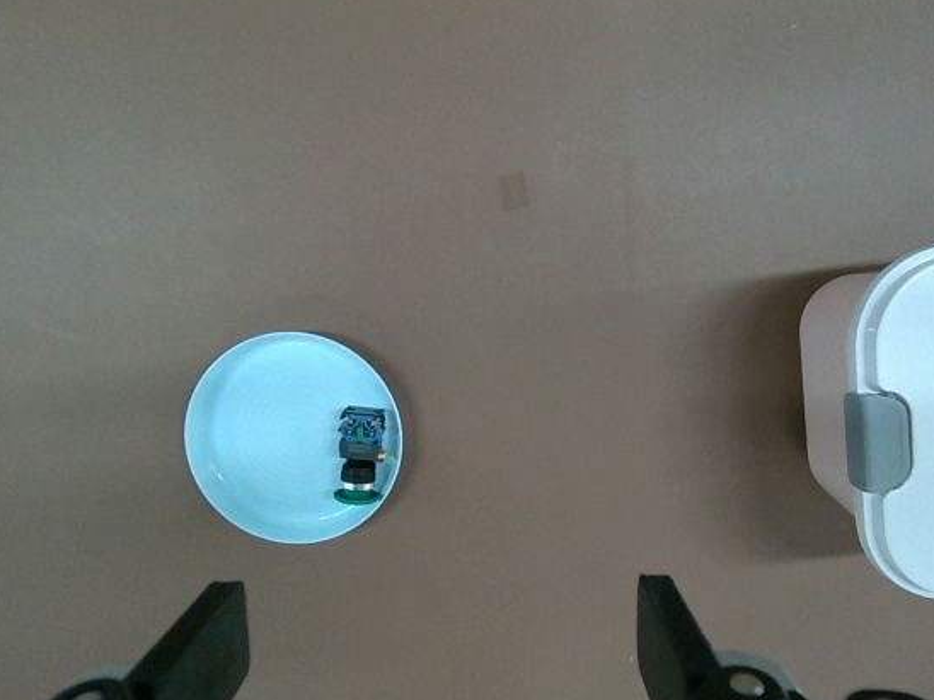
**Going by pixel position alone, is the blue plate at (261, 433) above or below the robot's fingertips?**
Above

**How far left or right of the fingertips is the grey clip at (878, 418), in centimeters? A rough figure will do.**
Right by 26 centimeters

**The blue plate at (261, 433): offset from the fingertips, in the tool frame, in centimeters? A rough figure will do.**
Left by 19 centimeters, down by 5 centimeters and forward by 40 centimeters

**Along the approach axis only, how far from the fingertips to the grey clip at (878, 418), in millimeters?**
253 millimeters

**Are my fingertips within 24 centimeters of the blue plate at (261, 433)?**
No

